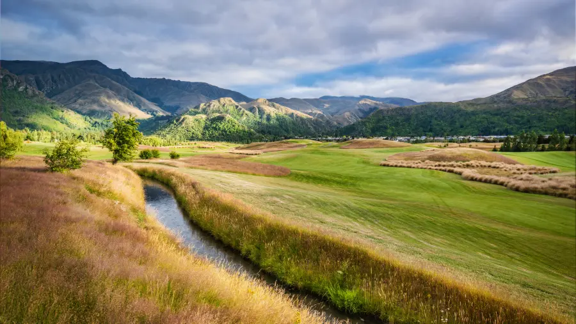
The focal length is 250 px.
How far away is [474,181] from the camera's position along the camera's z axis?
3644cm

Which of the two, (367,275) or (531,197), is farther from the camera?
(531,197)

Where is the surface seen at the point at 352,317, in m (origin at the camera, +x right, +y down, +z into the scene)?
(2.39, 5.75, 9.24)

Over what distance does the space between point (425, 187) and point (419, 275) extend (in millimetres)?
27675

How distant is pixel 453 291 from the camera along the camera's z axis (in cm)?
904

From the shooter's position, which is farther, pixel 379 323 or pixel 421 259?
pixel 421 259

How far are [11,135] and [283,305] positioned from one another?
153ft

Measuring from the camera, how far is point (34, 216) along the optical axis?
10266mm

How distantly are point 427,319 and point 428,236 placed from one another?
1152 centimetres

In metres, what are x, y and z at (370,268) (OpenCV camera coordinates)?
(3.52, 4.54, 10.66)

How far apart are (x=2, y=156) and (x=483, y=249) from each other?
52.0 metres

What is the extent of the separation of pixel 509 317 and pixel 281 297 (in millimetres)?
7166

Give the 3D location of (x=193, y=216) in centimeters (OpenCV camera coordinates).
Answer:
(-780, 449, 2072)

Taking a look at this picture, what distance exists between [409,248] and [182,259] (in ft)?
41.5

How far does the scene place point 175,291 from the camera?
6.29 meters

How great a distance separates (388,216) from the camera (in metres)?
21.3

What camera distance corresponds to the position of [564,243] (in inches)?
663

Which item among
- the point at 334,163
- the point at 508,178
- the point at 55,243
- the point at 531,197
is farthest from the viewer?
the point at 334,163

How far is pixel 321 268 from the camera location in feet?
37.6

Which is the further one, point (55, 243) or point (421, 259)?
point (421, 259)

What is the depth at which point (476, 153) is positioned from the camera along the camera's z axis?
5572cm

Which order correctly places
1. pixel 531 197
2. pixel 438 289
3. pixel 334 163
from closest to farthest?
pixel 438 289 < pixel 531 197 < pixel 334 163

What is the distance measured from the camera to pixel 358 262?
446 inches
